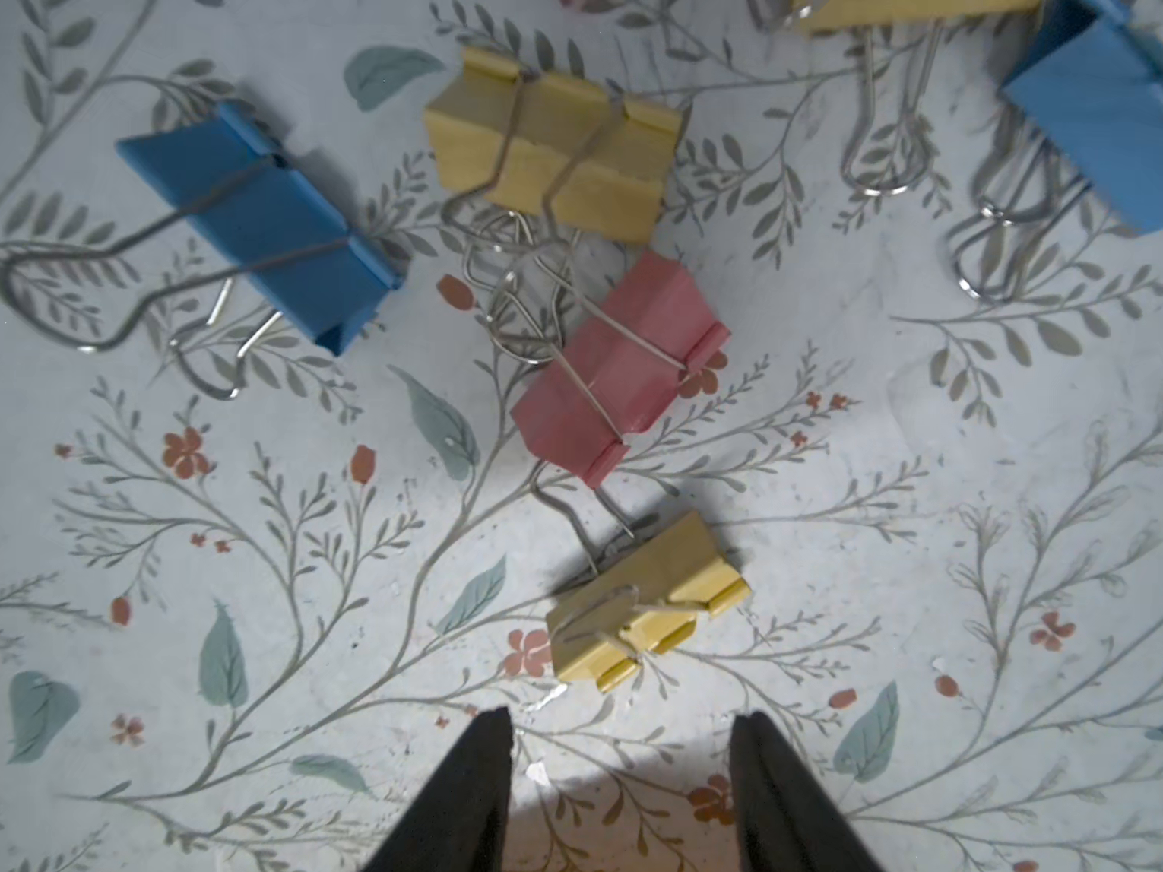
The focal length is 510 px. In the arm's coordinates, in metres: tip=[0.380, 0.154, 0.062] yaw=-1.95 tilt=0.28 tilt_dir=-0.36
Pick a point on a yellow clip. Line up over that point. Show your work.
Yellow clip: pixel (646, 610)
Going straight down, the gripper lands at: (630, 641)
Error right in the image ≈ 0.004 m
Error up in the image ≈ 0.009 m
Image right, in the arm's axes = (cos(yaw), sin(yaw)) = (cos(-1.95), sin(-1.95)) = (-0.370, -0.929)
Image up, in the arm's axes = (-sin(yaw), cos(yaw)) = (0.929, -0.370)
Move = error right · image right + error up · image up = 0.004 · (-0.370, -0.929) + 0.009 · (0.929, -0.370) = (0.007, -0.007) m
Goal = tip + move = (0.380, 0.154) + (0.007, -0.007) = (0.387, 0.147) m
Distance to move = √(0.007² + (-0.007)²) = 0.010 m
Lined up to begin with (within 0.02 m)? 0.010 < 0.02, so yes
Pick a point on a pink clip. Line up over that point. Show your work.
Pink clip: pixel (623, 370)
Going straight down, the gripper lands at: (630, 641)
Error right in the image ≈ -0.002 m
Error up in the image ≈ 0.063 m
Image right, in the arm's axes = (cos(yaw), sin(yaw)) = (cos(-1.95), sin(-1.95)) = (-0.370, -0.929)
Image up, in the arm's axes = (-sin(yaw), cos(yaw)) = (0.929, -0.370)
Move = error right · image right + error up · image up = -0.002 · (-0.370, -0.929) + 0.063 · (0.929, -0.370) = (0.059, -0.021) m
Goal = tip + move = (0.380, 0.154) + (0.059, -0.021) = (0.439, 0.133) m
Distance to move = √(0.059² + (-0.021)²) = 0.063 m
Lined up to begin with (within 0.02 m)? 0.063 ≥ 0.02, so no
